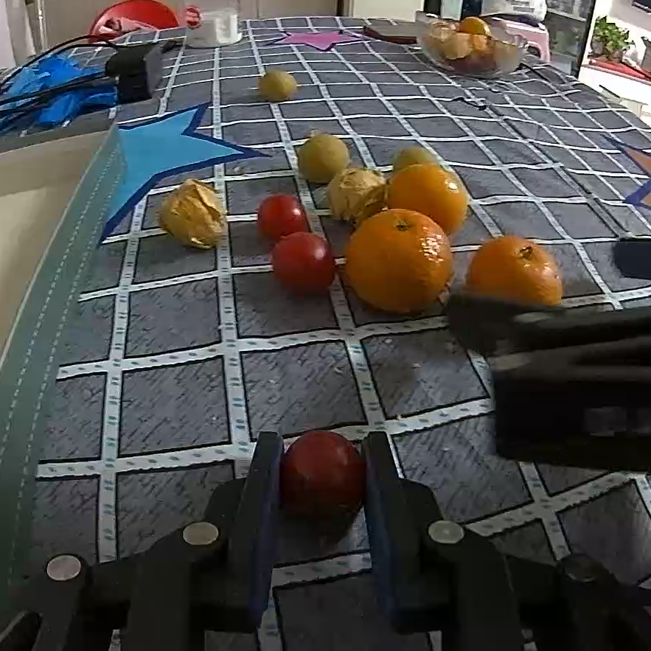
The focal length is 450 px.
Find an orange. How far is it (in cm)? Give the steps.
Position in the image: (398, 265)
Edges: (363, 299), (434, 222)
Apparent size = √((434 − 363)² + (299 − 222)²) = 105 px
Real size ≈ 3.8 cm
Depth = focal length × real size ÷ apparent size = 450 × 3.8 ÷ 105 = 16.3 cm
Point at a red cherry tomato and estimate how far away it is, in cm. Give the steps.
Position in the image: (324, 474)
Edges: (321, 514), (324, 430)
Apparent size = √((324 − 321)² + (514 − 430)²) = 84 px
Real size ≈ 2.1 cm
Depth = focal length × real size ÷ apparent size = 450 × 2.1 ÷ 84 = 11.2 cm
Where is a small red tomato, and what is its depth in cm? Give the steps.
Position in the image: (304, 265)
Edges: (296, 232), (309, 293)
Apparent size = √((309 − 296)² + (293 − 232)²) = 62 px
Real size ≈ 2.4 cm
Depth = focal length × real size ÷ apparent size = 450 × 2.4 ÷ 62 = 17.4 cm
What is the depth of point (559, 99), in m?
0.364
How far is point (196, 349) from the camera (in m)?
0.156
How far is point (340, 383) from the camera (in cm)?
14.7
